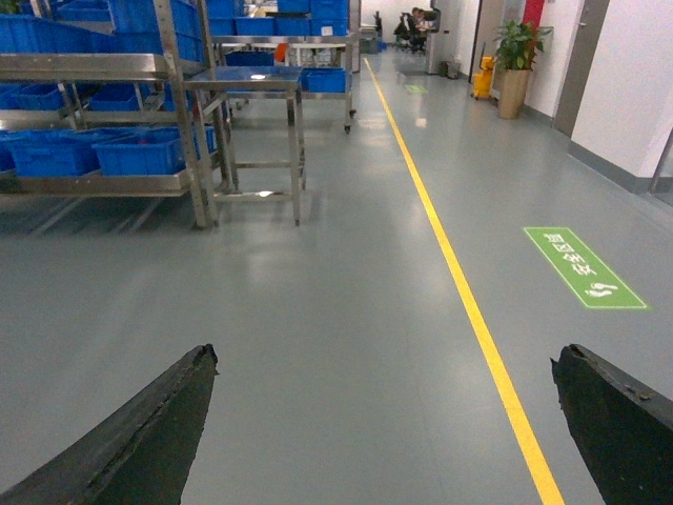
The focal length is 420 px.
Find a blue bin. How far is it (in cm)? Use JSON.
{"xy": [150, 153], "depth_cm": 204.5}
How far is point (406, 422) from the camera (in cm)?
128.2
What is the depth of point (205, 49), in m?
2.48
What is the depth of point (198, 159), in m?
2.34
